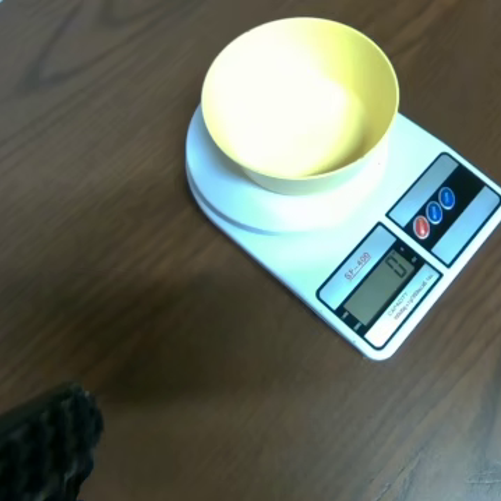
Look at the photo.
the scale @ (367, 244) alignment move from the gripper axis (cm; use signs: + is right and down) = 3.8, 5.7
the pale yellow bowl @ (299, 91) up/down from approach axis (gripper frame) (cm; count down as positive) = -3.3
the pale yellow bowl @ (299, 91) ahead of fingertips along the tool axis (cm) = 26.0
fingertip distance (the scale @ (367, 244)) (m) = 0.213
